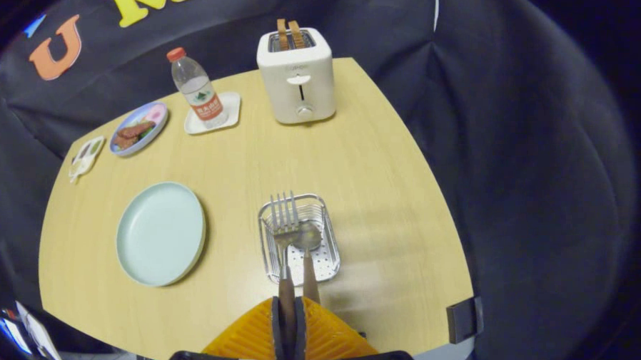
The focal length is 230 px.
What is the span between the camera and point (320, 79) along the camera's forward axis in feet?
1.12

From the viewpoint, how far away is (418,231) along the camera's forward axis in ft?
1.00

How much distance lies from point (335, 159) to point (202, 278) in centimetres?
31.0

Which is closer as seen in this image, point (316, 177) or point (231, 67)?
point (316, 177)

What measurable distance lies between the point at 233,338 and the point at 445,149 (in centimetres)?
93.5

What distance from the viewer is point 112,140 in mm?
448

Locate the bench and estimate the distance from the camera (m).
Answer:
(387, 173), 0.367 m

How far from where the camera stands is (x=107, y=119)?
0.61 meters

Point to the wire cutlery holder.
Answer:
[326, 263]

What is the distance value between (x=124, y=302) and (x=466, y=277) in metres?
0.58

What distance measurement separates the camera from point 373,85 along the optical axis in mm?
513

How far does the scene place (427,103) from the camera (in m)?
0.81

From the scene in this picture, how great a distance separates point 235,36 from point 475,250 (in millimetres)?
1207

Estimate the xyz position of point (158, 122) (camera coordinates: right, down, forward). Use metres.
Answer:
(-0.431, -0.195, 0.492)

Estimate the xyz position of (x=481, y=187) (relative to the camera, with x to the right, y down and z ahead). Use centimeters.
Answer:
(57.6, 1.2, 66.6)

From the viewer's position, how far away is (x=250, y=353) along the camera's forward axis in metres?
0.06

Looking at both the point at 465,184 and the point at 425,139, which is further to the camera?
the point at 425,139

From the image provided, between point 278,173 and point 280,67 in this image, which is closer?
point 280,67

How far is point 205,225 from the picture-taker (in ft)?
1.03
